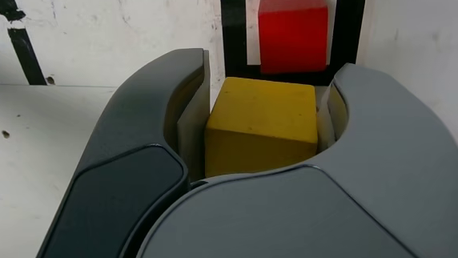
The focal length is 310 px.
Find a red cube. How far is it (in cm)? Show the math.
Pixel: (293, 21)
Edge pixels: (259, 34), (327, 31)
Span in the image = √((327 - 259)² + (34 - 31)²) = 68 px
Actual span ≈ 4.0 cm
Distance from the camera = focal length × actual span / span in the image = 310 × 4.0 / 68 = 18.2 cm
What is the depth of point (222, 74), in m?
0.255
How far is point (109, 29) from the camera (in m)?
0.253
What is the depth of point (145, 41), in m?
0.253
